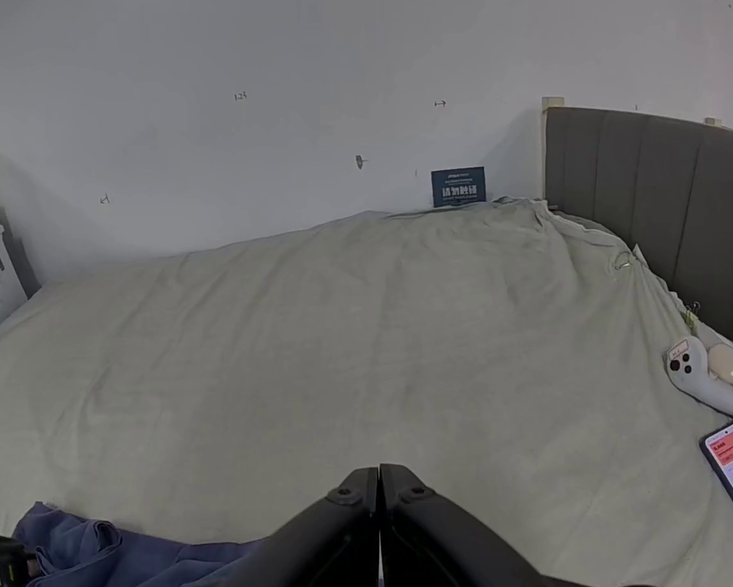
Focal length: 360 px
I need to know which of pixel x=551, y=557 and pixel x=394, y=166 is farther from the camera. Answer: pixel x=394, y=166
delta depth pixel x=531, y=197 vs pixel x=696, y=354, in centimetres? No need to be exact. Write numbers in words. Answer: eighty-four centimetres
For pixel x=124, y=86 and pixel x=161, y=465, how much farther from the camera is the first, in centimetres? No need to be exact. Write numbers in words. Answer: fifty-eight centimetres
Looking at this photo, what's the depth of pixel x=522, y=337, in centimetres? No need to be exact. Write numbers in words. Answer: forty-eight centimetres
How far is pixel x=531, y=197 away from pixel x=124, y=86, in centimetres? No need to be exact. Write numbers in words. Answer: one hundred forty-eight centimetres
